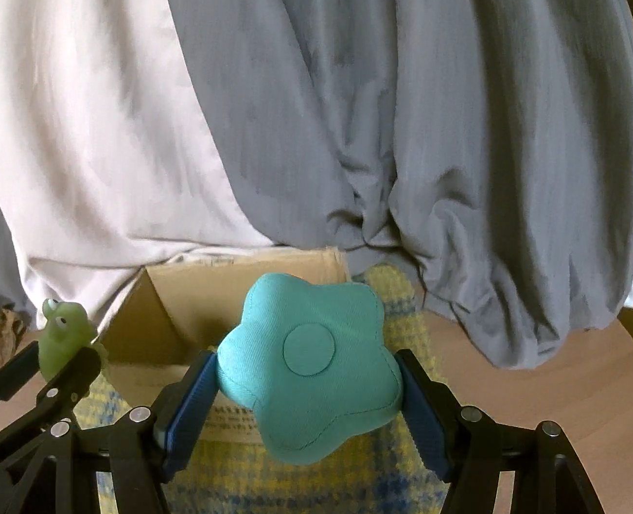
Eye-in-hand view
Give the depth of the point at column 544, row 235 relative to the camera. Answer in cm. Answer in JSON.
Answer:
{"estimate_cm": 27.9}
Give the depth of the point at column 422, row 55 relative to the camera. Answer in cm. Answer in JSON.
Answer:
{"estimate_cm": 24.7}
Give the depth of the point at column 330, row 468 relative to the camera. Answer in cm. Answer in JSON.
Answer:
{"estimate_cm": 24.7}
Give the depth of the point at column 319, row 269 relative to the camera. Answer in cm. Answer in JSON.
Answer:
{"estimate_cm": 32.3}
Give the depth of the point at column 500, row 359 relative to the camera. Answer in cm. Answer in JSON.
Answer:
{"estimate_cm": 32.7}
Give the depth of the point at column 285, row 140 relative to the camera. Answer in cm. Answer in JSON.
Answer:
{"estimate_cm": 34.6}
